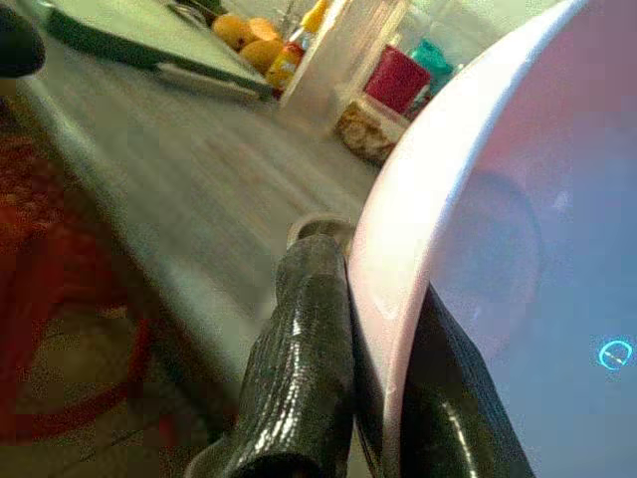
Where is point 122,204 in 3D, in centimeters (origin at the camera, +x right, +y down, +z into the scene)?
(-11.3, -1.7, 23.0)

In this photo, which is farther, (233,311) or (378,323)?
(233,311)

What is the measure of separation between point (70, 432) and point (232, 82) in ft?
2.45

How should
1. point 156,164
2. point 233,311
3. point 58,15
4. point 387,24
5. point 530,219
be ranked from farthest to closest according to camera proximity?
1. point 387,24
2. point 58,15
3. point 156,164
4. point 233,311
5. point 530,219

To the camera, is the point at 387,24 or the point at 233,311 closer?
the point at 233,311

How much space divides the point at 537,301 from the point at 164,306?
0.548 feet

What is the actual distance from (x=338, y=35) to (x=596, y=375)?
1.550 ft

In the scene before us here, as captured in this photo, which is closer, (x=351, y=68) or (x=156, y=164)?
(x=156, y=164)

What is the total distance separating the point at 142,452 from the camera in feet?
2.70

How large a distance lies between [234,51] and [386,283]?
2.196 feet

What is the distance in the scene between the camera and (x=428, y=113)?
0.258ft

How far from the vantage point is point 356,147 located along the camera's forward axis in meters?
0.61

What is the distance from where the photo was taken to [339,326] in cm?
6.4

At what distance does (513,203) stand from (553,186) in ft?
0.05

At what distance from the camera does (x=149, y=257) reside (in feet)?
0.69

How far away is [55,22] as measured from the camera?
34.0 cm

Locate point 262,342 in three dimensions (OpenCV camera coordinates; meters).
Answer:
(-0.009, 0.017, 0.062)

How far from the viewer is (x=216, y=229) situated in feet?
0.81

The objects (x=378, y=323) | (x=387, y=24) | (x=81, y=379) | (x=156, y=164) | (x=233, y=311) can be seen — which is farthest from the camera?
(x=81, y=379)

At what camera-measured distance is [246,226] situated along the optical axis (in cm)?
26.8

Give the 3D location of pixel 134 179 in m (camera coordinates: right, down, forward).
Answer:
(-0.114, -0.034, 0.246)

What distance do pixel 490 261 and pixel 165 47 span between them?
0.44 meters

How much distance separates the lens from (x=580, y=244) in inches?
5.36
